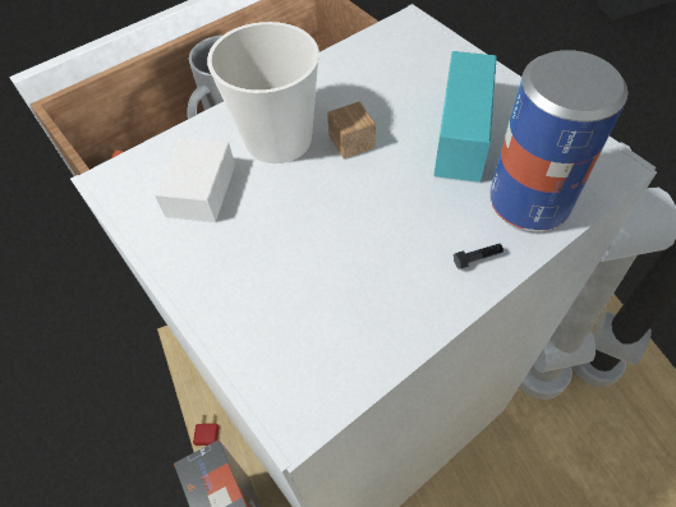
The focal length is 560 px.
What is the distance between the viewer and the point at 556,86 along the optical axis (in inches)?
13.60

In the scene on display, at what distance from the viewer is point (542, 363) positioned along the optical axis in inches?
34.90

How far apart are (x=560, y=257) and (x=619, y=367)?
26.21 inches

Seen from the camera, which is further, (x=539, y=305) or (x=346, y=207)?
(x=539, y=305)

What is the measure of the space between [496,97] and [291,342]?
304 millimetres

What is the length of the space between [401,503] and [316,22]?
0.739 m

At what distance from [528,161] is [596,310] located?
1.572ft

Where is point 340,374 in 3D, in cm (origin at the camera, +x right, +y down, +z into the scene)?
(0.2, 8.1, 37.5)

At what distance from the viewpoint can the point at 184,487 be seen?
725mm

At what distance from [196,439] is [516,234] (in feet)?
2.415

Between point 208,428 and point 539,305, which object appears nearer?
point 539,305

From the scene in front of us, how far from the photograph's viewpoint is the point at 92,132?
64.8 cm

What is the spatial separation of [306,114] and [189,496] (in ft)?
1.724

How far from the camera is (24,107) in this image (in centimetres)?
254.1

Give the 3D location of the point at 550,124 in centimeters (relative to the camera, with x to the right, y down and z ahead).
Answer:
(13.2, -8.0, 34.4)

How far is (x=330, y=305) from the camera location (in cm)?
40.4

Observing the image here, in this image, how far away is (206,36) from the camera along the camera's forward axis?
25.92 inches

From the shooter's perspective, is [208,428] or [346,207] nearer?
[346,207]

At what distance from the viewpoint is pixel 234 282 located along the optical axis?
41.9 cm

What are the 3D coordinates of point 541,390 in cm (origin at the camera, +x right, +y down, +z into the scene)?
(35.6, 24.0, 96.3)

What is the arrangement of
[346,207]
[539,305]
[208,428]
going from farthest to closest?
[208,428] > [539,305] > [346,207]

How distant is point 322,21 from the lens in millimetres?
734

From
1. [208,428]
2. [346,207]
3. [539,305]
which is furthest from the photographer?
[208,428]
